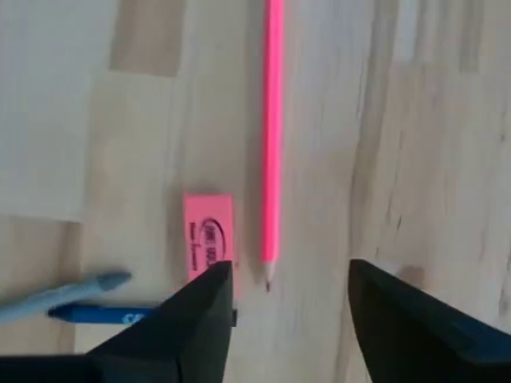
If the centre marker had to be moved to sit on the blue crayon located at x=101, y=314, should the marker go right or left?
1) left
2) right
1)
If you stood where the camera is, facing the same way, which way, right or left, would you turn your head to look straight at the grey crayon located at x=30, y=303?
1) right
2) left
2)
